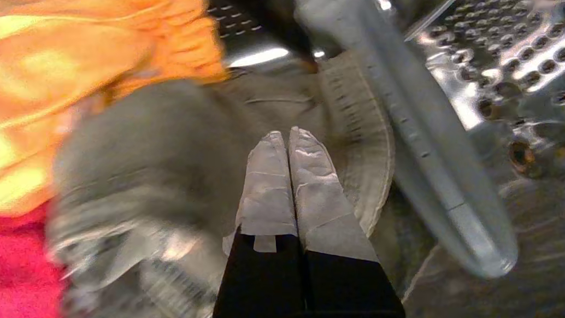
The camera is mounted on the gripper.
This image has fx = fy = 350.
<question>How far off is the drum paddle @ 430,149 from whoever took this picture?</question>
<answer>0.252 m</answer>
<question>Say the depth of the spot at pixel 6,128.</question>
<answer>0.201 m</answer>
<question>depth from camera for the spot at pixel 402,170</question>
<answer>0.255 m</answer>
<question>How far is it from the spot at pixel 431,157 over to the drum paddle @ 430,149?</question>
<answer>0.007 m</answer>
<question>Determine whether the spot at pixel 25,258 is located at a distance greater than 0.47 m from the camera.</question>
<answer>No</answer>
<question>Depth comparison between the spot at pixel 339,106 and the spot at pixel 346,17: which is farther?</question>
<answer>The spot at pixel 346,17</answer>
